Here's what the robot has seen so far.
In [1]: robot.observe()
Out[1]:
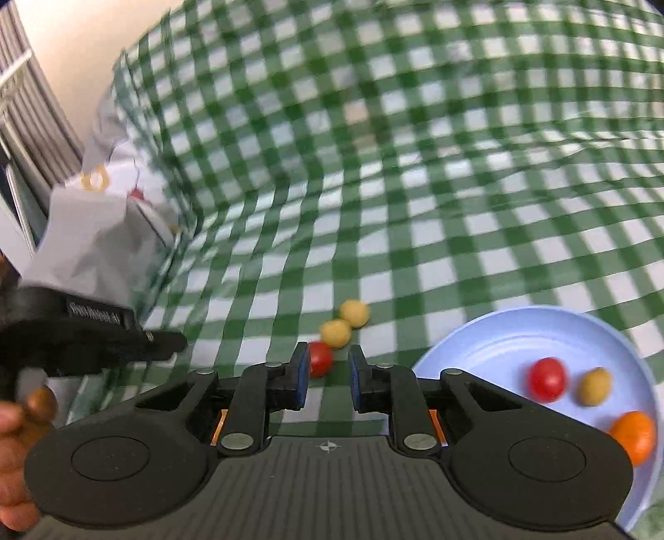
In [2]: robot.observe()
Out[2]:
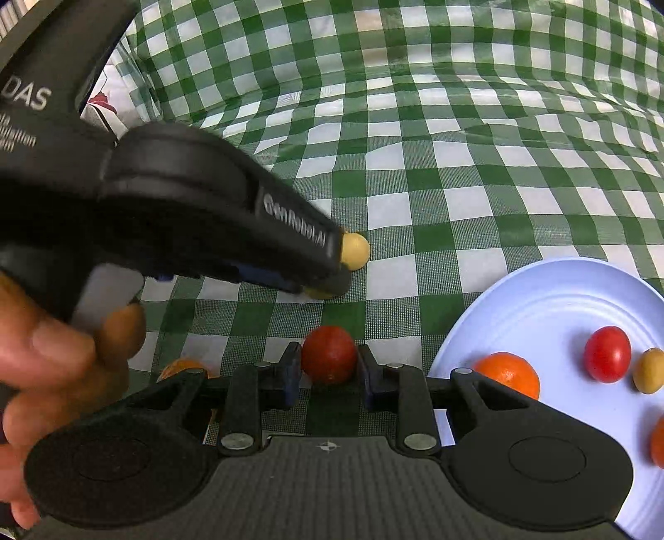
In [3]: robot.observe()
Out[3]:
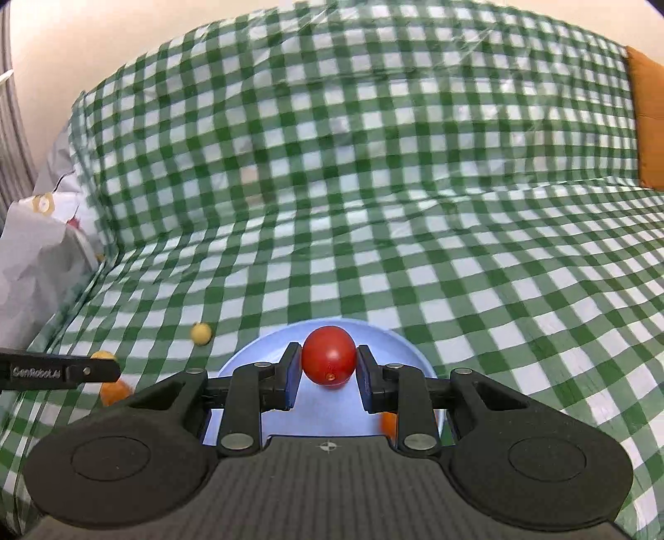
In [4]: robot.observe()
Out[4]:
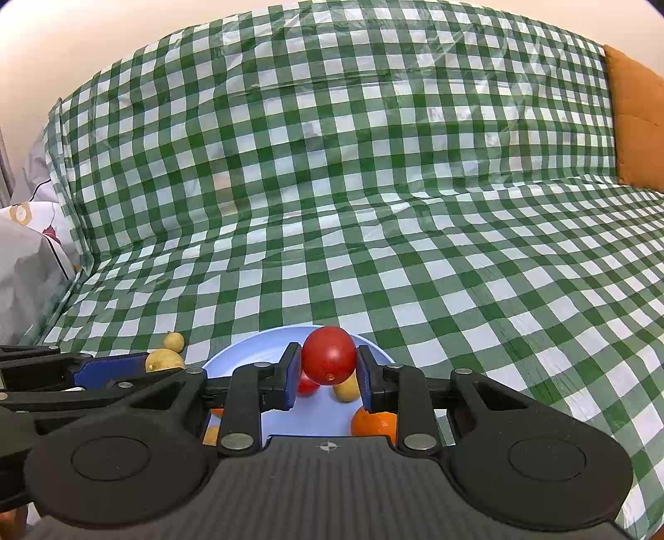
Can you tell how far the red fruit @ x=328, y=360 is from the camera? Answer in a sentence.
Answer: From the look of it, the red fruit @ x=328, y=360 is 134 mm from the camera.
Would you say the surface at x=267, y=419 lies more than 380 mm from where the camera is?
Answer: No
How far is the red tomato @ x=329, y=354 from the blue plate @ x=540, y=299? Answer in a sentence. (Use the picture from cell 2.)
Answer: Measured point to point, the red tomato @ x=329, y=354 and the blue plate @ x=540, y=299 are 127 mm apart.
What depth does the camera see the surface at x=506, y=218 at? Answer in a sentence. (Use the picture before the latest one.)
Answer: Measured from the camera, the surface at x=506, y=218 is 458 mm away.
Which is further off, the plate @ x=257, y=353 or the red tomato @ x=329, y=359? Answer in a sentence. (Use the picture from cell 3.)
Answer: Measured from the camera, the farther of the plate @ x=257, y=353 and the red tomato @ x=329, y=359 is the plate.
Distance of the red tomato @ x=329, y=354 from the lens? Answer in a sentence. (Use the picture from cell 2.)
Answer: From the look of it, the red tomato @ x=329, y=354 is 134 mm from the camera.
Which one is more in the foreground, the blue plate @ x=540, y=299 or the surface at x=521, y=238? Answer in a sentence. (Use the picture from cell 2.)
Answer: Between the blue plate @ x=540, y=299 and the surface at x=521, y=238, the one more in the foreground is the blue plate @ x=540, y=299.
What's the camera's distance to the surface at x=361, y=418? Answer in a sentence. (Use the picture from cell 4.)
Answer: The surface at x=361, y=418 sits 207 mm from the camera.
